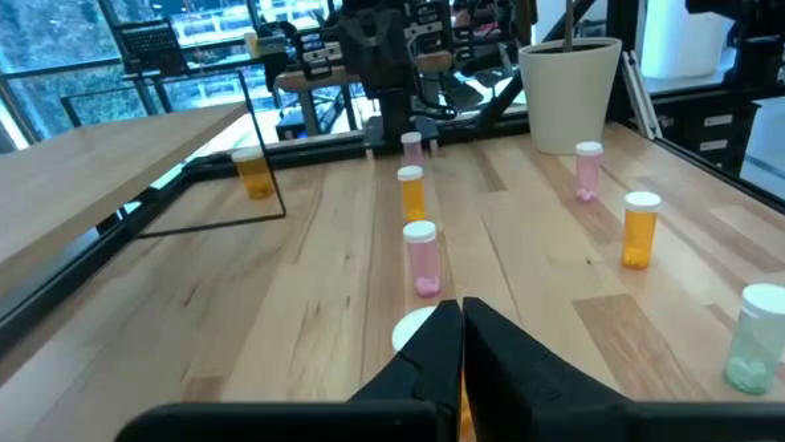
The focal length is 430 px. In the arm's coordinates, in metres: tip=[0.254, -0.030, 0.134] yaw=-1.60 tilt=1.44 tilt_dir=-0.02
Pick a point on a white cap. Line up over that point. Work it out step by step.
White cap: pixel (772, 300)
Where the gripper would land: below the picture
Gap right in the picture ≈ 0.167 m
Gap up in the picture ≈ 0.096 m
Picture right, in the arm's axes = (cos(yaw), sin(yaw)) = (cos(-1.60), sin(-1.60)) = (-0.029, -1.000)
Picture up, in the arm's axes = (-sin(yaw), cos(yaw)) = (1.000, -0.029)
Move = gap right × picture right + gap up × picture up = 0.167 × (-0.029, -1.000) + 0.096 × (1.000, -0.029) = (0.091, -0.170) m
New position = tip + move = (0.254, -0.030) + (0.091, -0.170) = (0.345, -0.200) m
Length of the move = √(0.091² + (-0.170)²) = 0.193 m
Already lined up (within 0.02 m)? 0.193 ≥ 0.02, so no
